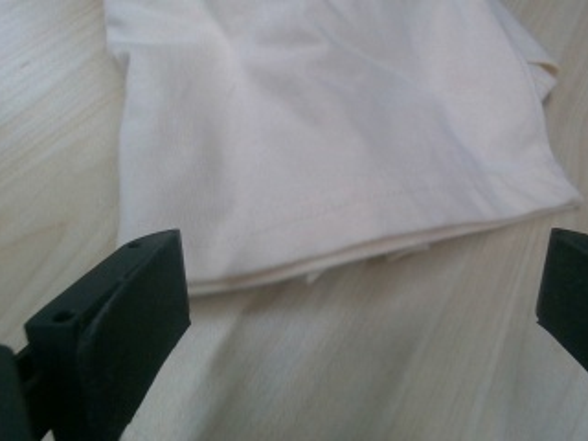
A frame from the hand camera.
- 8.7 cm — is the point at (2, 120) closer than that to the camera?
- no
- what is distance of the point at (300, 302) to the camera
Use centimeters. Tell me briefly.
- The point at (300, 302) sits 13 cm from the camera.
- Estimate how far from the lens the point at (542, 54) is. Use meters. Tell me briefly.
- In camera coordinates, the point at (542, 54) has a depth of 0.18 m.
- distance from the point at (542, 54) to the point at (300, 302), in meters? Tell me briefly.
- The point at (542, 54) and the point at (300, 302) are 0.16 m apart.
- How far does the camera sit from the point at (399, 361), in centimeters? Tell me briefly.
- The camera is separated from the point at (399, 361) by 13 cm.
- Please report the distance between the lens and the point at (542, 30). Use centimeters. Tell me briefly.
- The distance from the camera to the point at (542, 30) is 20 cm.
